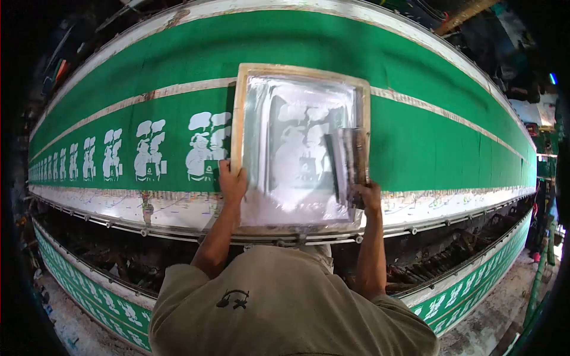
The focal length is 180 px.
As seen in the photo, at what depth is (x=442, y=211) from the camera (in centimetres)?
71.4

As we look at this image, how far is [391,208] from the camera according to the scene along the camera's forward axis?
68.8 cm

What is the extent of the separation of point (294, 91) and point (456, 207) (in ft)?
3.476

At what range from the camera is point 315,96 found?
572 mm

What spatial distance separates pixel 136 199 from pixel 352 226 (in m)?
0.915

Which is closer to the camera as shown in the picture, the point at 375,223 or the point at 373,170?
the point at 375,223

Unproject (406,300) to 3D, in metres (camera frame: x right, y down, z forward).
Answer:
(0.713, 0.728, 0.785)

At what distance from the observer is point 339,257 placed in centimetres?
155.1

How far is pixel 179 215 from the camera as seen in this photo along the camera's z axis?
24.10 inches

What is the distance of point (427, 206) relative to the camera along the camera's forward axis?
704 mm

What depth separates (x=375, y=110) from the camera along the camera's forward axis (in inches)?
25.29

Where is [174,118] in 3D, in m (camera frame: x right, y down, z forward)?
(-0.461, -0.254, 0.581)

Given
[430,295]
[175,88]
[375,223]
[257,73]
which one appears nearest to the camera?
[375,223]

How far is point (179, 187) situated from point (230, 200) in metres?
0.300

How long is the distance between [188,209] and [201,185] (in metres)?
0.113

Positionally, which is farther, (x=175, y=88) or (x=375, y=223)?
(x=175, y=88)

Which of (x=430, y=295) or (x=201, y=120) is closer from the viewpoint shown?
(x=201, y=120)

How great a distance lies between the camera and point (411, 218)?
2.295 feet

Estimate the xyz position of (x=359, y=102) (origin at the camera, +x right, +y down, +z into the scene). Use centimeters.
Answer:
(25.0, -29.9, 59.6)

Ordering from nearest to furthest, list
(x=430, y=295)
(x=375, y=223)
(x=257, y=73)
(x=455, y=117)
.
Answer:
(x=375, y=223) → (x=257, y=73) → (x=455, y=117) → (x=430, y=295)

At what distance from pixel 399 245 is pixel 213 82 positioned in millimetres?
1889

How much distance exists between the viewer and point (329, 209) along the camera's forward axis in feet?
2.116

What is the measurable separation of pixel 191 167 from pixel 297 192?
40.0 centimetres
